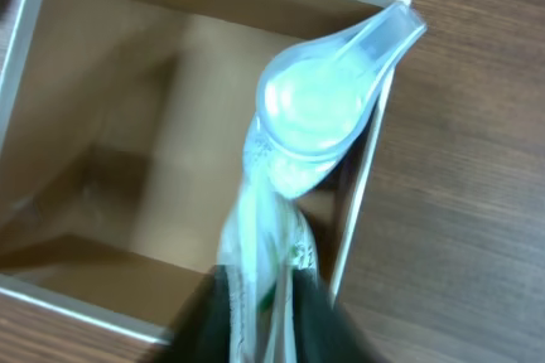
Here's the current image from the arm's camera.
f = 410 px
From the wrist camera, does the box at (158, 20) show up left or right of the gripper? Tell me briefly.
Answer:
The box lies to the gripper's left.
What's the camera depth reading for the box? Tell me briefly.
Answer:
The range from the camera to the box is 30.0cm.
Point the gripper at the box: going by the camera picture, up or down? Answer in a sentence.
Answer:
The gripper, to aim squarely at the box, must move in the image up.
